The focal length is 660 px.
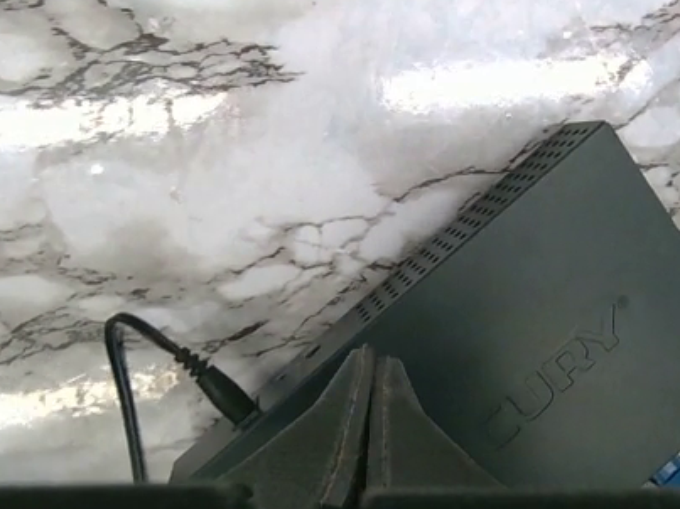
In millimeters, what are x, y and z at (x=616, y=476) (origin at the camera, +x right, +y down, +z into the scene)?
(85, 68, 192)

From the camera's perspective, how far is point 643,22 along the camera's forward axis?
195 mm

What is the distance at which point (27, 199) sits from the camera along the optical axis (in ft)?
0.636

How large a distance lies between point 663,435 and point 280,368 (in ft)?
0.396

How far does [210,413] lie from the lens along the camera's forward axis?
210mm

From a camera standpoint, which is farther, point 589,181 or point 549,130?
point 549,130

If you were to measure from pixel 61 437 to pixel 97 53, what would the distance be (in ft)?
0.373

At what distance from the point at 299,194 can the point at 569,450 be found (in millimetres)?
111

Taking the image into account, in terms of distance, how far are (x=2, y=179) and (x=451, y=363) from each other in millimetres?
134

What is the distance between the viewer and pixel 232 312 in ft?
0.669

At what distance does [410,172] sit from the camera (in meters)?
0.199

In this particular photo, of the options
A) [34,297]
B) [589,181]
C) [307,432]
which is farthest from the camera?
[34,297]

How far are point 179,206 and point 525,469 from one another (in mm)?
127

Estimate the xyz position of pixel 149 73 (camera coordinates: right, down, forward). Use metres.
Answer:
(-0.052, -0.049, 0.190)

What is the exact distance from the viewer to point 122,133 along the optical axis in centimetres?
19.2

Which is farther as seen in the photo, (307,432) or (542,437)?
(542,437)

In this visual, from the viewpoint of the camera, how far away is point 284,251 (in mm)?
201

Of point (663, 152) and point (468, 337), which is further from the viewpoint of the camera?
point (663, 152)

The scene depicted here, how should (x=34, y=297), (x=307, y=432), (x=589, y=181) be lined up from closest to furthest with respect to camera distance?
(x=307, y=432) < (x=589, y=181) < (x=34, y=297)

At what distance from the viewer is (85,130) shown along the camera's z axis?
7.54 inches

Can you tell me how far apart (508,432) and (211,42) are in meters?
0.138

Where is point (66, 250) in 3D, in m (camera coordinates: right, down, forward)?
(-0.077, -0.001, 0.197)

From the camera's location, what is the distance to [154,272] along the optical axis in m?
0.200
